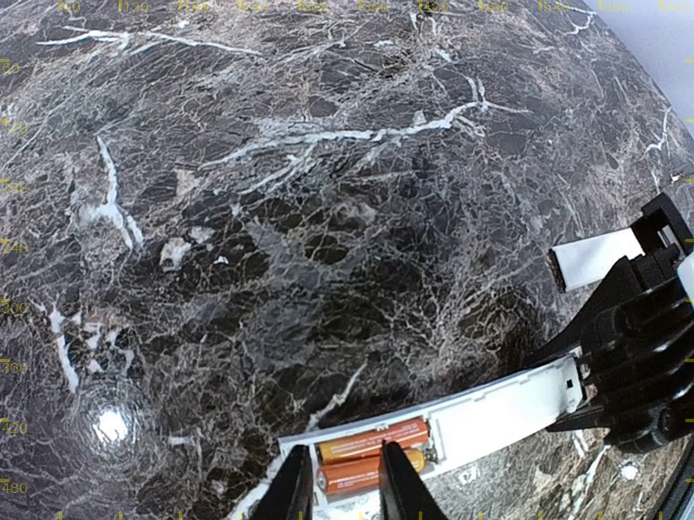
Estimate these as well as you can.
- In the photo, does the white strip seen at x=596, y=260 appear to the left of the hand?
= No
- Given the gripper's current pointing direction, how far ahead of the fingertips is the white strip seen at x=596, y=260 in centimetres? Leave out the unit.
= 12.9
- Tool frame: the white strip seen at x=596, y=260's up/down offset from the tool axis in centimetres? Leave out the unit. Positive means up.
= +0.3
